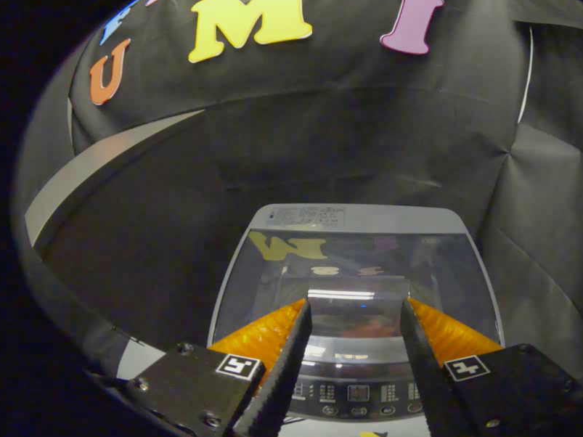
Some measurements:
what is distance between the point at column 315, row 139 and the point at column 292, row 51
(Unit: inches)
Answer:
Close to 7.7 in.
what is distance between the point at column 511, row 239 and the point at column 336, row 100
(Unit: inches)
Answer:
Close to 20.9 in.
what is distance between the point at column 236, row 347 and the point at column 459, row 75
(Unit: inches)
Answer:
Close to 19.6 in.
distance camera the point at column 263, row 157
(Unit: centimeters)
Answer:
About 45.4 cm from the camera.
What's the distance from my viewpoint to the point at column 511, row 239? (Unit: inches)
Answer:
Roughly 14.3 in from the viewpoint.
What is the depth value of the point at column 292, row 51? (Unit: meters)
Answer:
Depth: 0.295 m.
